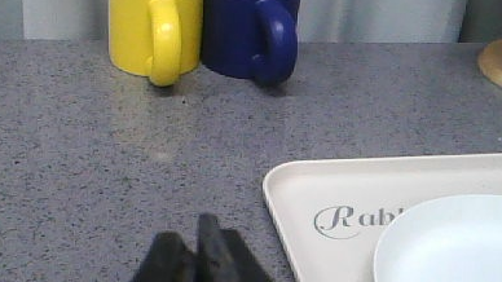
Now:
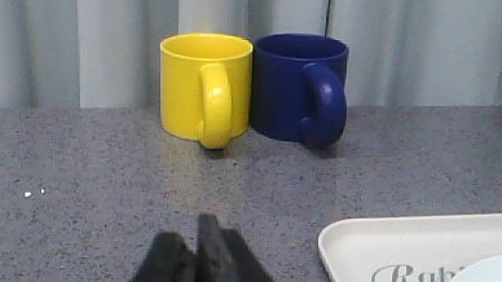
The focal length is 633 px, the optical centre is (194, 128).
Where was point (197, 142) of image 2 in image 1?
[145, 79]
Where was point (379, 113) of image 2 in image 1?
[330, 49]
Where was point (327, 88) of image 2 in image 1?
[279, 26]
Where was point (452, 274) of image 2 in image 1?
[391, 216]
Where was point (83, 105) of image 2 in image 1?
[27, 35]
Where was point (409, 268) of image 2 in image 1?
[350, 210]
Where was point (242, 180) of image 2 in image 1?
[191, 119]
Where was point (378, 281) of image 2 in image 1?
[319, 223]
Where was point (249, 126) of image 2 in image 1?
[199, 61]
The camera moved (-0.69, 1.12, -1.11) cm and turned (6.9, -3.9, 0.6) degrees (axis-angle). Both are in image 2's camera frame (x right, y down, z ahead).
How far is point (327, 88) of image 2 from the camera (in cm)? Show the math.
Same point in image 1: (279, 26)
Lens distortion: small
With the camera's turn undone = (279, 26) rotated by (-6.9, 3.9, -0.6) degrees = (321, 101)
Disparity in y = 101 − 88 = 13 px
Pixels from centre = 101 − 128 = -27 px
Depth = (focal length × move down − pixels from centre × move ahead) ÷ disparity = (633 × 1.12 − (-27) × (-1.11)) ÷ 13 = (708.96 − 29.97) ÷ 13 = 678.99 ÷ 13 = 52.2 cm
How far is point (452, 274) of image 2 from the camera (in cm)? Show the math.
Same point in image 1: (391, 216)
Lens distortion: small
With the camera's turn undone = (391, 216) rotated by (-6.9, 3.9, -0.6) degrees = (446, 296)
Disparity in y = 296 − 274 = 22 px
Pixels from centre = 296 − 128 = 168 px
Depth = (focal length × move down − pixels from centre × move ahead) ÷ disparity = (633 × 1.12 − 168 × (-1.11)) ÷ 22 = (708.96 − (-186.48)) ÷ 22 = 895.44 ÷ 22 = 40.7 cm
